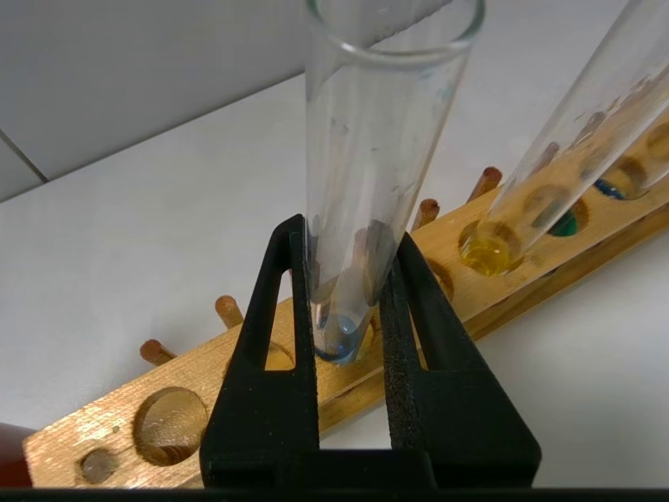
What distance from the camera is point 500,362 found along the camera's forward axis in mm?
230

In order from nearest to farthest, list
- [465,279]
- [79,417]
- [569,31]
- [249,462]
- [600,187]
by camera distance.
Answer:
[249,462], [79,417], [465,279], [600,187], [569,31]

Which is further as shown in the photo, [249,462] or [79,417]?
[79,417]

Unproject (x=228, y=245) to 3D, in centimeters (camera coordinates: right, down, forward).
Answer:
(-6.2, -0.3, 25.9)

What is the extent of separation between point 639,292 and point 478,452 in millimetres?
227

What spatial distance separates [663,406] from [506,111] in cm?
19.0

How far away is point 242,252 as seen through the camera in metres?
0.257

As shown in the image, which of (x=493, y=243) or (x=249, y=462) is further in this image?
(x=493, y=243)

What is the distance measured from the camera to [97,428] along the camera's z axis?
129mm

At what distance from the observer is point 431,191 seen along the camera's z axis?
0.276 metres

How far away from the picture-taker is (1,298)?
244 mm

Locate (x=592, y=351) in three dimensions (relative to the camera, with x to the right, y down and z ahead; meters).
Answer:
(0.128, 0.050, 0.233)

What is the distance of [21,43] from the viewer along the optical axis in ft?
0.699

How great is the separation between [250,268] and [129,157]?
121 millimetres

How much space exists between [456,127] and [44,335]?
27.8 centimetres

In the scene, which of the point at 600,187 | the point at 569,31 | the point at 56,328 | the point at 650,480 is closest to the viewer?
the point at 600,187

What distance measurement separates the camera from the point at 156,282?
24.9 cm

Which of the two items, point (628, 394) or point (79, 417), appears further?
point (628, 394)

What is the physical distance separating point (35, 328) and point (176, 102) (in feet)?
0.531

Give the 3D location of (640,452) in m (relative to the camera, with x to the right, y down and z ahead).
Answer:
(0.136, 0.090, 0.211)

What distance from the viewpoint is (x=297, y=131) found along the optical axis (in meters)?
0.298

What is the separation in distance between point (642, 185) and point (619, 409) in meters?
0.110

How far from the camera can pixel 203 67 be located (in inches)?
10.91
